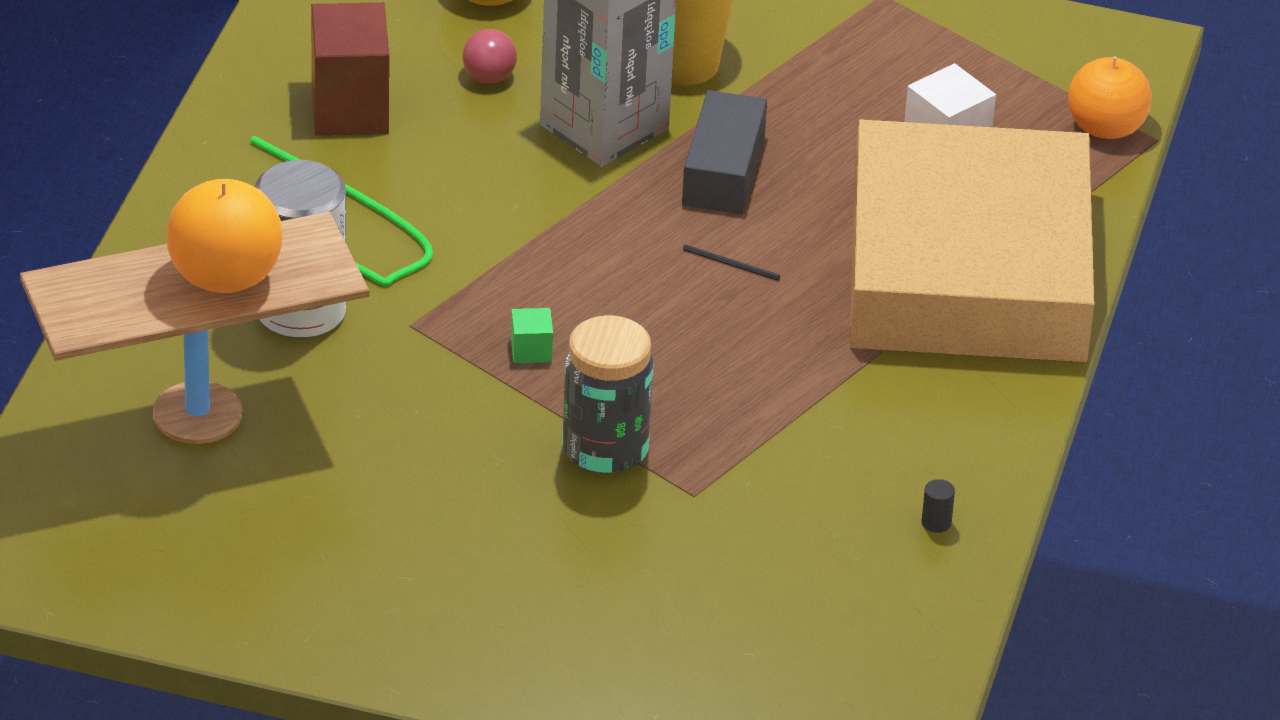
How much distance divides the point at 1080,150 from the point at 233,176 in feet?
2.115

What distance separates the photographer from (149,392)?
12.210ft

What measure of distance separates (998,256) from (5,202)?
4.998 feet

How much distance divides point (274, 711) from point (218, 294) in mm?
307

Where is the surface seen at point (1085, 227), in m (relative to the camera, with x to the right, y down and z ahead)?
(0.331, -0.099, 3.815)

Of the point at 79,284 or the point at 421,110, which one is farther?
the point at 421,110

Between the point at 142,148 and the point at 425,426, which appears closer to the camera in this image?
the point at 425,426

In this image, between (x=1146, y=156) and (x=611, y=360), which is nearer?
(x=611, y=360)

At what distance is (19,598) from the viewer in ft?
11.656

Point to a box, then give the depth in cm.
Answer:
[724,152], 389.7 cm

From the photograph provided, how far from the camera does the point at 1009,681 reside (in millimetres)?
4567

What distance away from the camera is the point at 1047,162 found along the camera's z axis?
3.872m

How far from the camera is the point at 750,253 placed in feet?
12.686

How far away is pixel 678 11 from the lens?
3.964m

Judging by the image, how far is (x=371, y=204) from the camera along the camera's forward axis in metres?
3.888

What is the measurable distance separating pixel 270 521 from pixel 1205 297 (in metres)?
1.593

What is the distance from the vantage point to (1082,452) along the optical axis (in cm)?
480.4

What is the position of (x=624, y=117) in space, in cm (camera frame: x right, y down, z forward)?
(-1.2, -18.6, 392.8)
